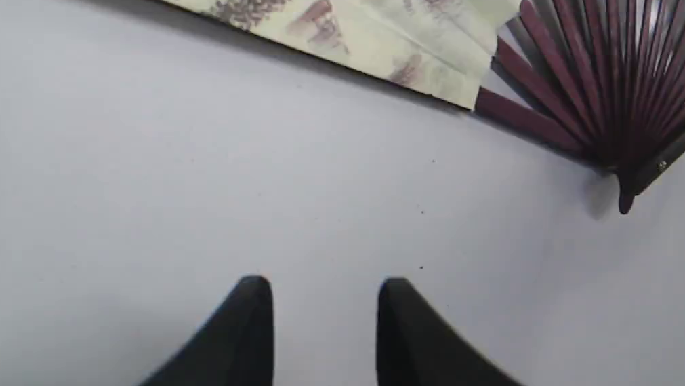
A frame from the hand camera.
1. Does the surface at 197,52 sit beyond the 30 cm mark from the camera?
no
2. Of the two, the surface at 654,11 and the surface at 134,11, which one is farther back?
It would be the surface at 654,11.
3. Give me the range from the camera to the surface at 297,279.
Maybe 20.3 cm.
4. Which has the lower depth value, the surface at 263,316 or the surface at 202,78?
That's the surface at 263,316.
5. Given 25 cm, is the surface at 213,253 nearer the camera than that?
yes
